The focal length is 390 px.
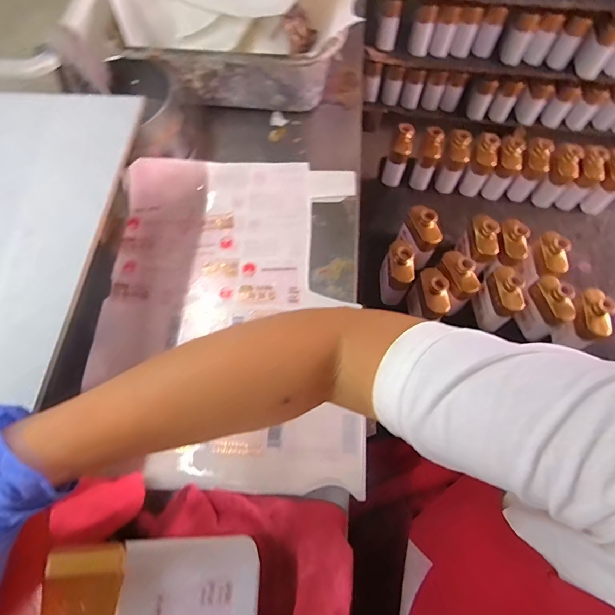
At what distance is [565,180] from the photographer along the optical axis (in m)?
1.028

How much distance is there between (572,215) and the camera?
3.608ft

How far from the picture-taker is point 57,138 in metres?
0.642

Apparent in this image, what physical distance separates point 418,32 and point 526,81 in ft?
1.197

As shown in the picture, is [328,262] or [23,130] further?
[23,130]

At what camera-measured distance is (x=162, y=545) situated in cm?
26.2

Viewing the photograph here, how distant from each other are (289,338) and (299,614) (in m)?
0.226

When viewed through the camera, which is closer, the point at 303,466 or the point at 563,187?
the point at 303,466

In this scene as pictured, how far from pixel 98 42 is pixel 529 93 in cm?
120.5

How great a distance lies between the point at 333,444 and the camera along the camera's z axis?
0.381 metres

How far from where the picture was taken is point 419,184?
1112 mm

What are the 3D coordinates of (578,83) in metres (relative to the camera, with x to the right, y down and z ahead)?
(0.787, -0.652, 1.123)

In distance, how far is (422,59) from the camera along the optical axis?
1.146m

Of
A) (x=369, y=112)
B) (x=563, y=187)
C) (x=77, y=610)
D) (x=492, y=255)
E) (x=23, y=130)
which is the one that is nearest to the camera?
(x=77, y=610)

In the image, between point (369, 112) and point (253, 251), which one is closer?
point (253, 251)

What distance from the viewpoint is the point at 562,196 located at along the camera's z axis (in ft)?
3.525

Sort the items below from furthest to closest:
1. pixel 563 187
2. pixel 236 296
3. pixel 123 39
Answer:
pixel 563 187, pixel 123 39, pixel 236 296

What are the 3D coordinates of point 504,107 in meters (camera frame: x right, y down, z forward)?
(0.617, -0.626, 1.210)

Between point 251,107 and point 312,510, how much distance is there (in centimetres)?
53.3

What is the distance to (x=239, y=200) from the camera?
50.2 cm

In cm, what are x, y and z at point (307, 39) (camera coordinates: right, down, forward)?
(0.0, -34.7, 50.0)

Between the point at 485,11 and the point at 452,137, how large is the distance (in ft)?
1.199

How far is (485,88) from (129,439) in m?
1.383
